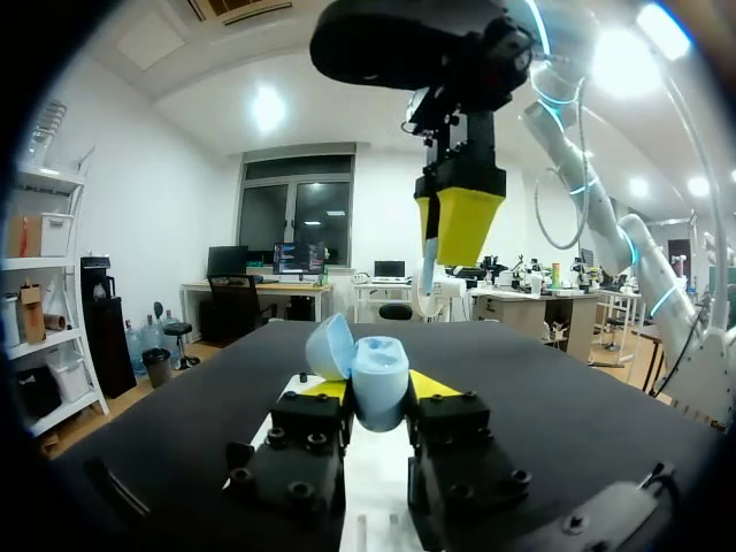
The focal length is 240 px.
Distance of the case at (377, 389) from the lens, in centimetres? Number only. 8.3
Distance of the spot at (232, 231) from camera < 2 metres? nope
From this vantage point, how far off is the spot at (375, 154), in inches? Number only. 104.6
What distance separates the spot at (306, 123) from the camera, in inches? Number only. 82.9
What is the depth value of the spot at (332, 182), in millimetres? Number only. 2748
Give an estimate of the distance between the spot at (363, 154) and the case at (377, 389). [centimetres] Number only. 302.5
